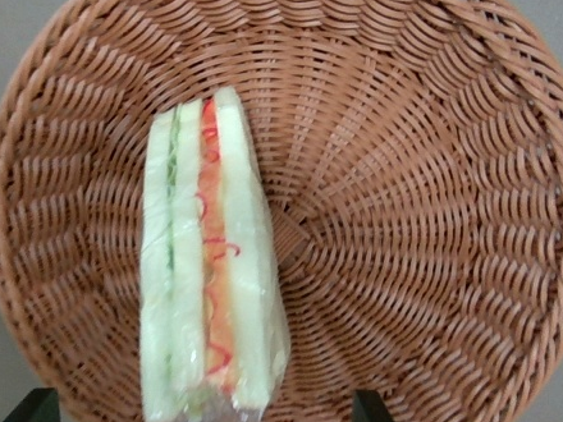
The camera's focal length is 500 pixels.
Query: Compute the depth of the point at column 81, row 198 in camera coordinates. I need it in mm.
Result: 276
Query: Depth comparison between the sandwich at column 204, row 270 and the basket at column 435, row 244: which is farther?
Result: basket
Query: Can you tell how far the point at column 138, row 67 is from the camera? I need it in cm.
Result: 25.5
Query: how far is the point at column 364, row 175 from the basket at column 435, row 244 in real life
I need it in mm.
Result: 55
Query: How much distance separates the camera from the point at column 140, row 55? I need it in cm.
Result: 25.0
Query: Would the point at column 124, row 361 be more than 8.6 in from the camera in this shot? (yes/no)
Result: yes
